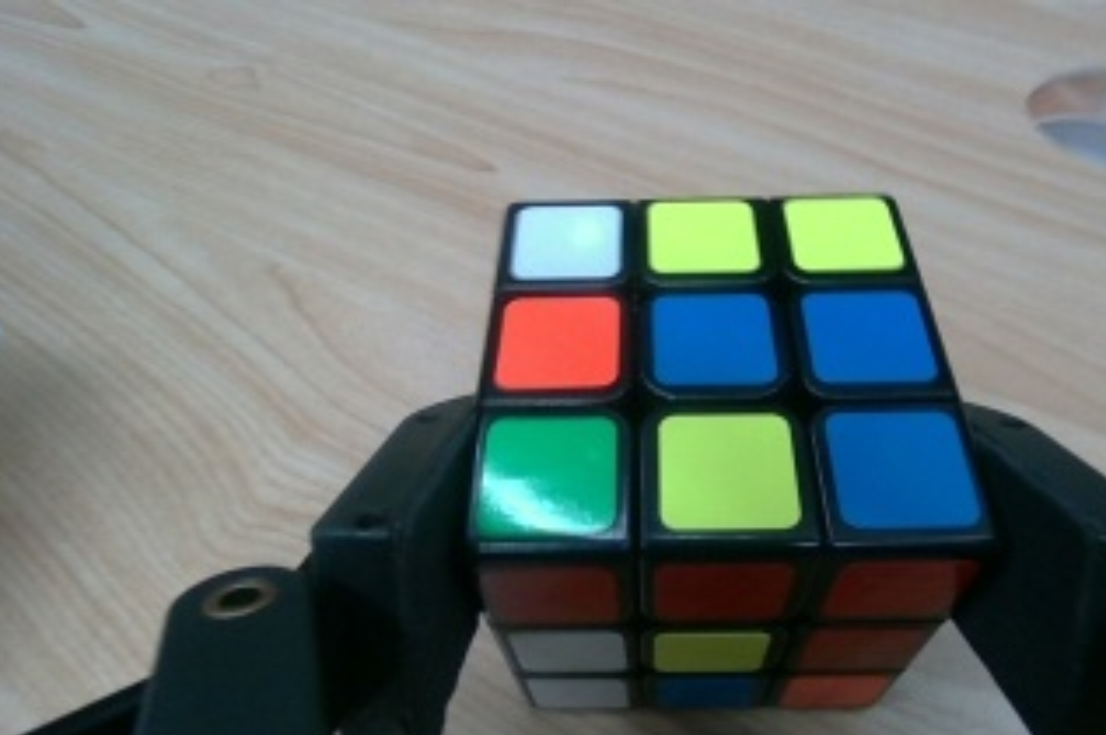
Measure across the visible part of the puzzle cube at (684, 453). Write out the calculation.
True span ≈ 4.9 cm
Edge pixels: (477, 453), (971, 453)
Apparent span = 971 − 477 = 494 px
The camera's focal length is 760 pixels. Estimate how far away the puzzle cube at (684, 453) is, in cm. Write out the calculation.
Depth = focal length × true span / apparent span = 760 × 4.9 / 494 = 7.5 cm
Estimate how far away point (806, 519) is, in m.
0.071
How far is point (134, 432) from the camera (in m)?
0.158
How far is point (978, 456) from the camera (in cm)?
7.6
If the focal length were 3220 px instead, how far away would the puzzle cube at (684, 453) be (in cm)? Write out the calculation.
Depth = focal length × true span / apparent span = 3220 × 4.9 / 494 = 31.9 cm
